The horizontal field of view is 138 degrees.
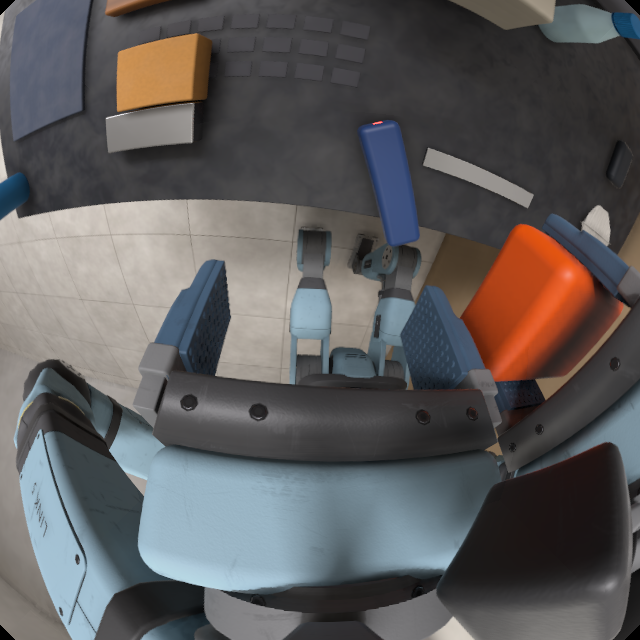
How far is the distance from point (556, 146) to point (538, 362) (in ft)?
1.467

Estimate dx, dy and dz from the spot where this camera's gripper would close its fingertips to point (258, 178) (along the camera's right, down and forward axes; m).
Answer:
(-0.086, -0.185, 0.192)

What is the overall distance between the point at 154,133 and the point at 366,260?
3.419 ft

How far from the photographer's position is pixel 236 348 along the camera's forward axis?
2.062m

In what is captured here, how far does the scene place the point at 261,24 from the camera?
0.168 meters

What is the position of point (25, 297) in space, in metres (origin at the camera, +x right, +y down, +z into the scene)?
(-3.055, -0.233, 1.527)

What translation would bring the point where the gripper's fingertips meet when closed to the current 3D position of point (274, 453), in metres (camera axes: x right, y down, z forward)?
(-0.012, 0.039, -0.077)

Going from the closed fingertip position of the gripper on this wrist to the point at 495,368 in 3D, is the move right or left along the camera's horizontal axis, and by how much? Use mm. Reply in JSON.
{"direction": "right", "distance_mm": 75}

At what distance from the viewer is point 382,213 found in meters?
0.335

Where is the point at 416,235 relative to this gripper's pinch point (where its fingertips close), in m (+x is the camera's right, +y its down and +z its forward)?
(0.137, -0.112, 0.223)

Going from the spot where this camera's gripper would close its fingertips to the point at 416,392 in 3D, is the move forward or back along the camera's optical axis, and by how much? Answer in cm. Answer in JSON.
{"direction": "back", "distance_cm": 6.0}

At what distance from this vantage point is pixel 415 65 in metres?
0.208

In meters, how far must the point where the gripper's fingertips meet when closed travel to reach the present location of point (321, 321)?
0.715

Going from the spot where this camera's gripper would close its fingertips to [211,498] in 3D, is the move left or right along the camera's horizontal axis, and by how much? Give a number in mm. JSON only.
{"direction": "left", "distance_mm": 24}

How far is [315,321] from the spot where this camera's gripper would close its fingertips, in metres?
0.713

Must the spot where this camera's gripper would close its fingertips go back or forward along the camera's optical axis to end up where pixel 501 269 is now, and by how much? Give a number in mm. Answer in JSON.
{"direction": "back", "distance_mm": 35}

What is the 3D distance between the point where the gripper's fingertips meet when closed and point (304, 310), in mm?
713

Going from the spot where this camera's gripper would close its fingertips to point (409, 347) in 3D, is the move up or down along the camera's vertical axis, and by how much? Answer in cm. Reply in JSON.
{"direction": "down", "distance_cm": 2.4}

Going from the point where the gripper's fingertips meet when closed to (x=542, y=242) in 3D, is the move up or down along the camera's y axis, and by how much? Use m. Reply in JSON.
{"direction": "up", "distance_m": 0.021}

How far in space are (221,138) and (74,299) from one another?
2.405m
